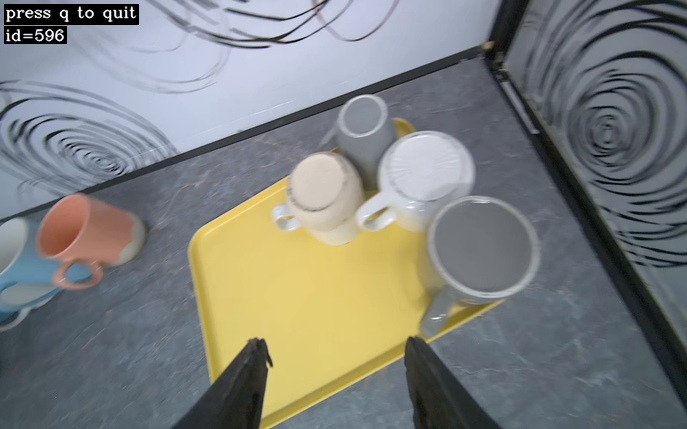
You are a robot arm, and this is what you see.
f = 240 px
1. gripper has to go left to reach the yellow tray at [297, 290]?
yes
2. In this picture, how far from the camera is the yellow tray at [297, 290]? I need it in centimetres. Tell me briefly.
32.0 cm from the camera.
